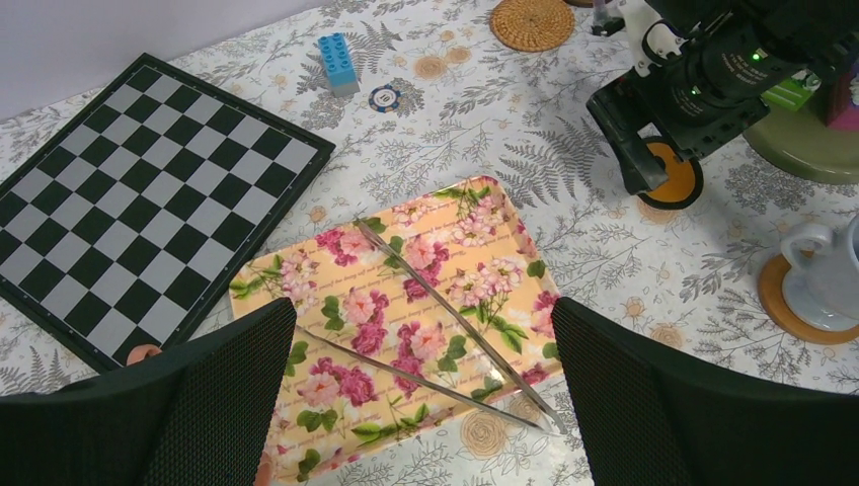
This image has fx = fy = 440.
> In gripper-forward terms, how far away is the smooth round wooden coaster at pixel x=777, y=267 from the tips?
Approximately 16.8 centimeters
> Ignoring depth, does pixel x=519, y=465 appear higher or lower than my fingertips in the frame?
Lower
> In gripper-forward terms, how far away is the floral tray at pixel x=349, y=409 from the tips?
Approximately 5.7 centimeters
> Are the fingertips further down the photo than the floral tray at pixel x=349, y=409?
No
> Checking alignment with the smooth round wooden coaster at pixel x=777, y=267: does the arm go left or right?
Right
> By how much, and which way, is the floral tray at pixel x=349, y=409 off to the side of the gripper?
Left: 7.1 centimeters
